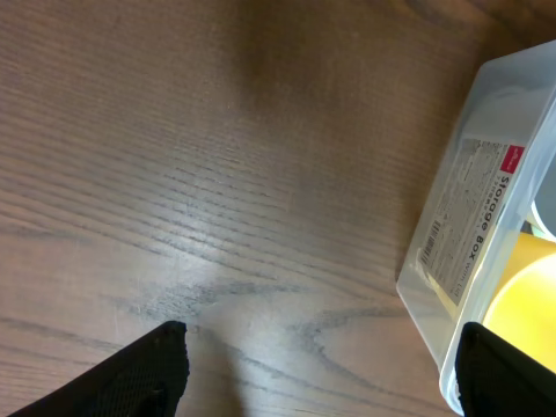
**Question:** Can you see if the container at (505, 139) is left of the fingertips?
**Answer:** No

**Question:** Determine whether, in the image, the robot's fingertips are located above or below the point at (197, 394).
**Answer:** The robot's fingertips appear above the point at (197, 394) in the image.

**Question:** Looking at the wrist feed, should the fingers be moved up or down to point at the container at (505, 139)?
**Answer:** Up in the wrist-cam view.

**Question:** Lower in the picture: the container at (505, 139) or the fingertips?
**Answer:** The fingertips are lower in the picture.

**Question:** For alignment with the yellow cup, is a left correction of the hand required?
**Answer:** No

